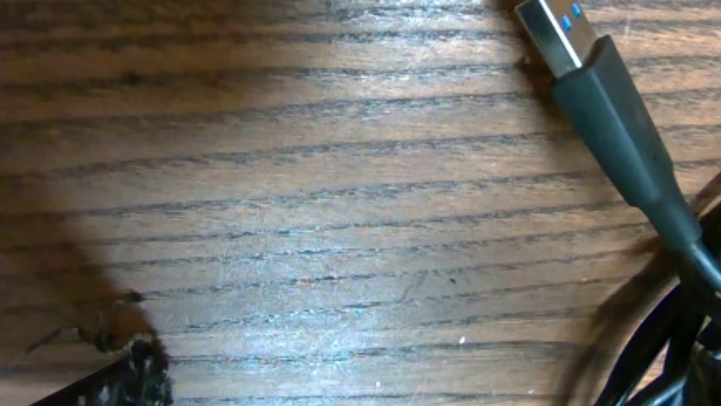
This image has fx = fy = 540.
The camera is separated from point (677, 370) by 106mm.
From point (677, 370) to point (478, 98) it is 73mm.
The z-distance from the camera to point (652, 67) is 91mm.
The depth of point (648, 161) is 82mm.
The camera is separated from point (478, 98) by 89mm.
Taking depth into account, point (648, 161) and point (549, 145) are 18mm apart.
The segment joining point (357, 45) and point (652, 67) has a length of 54mm.
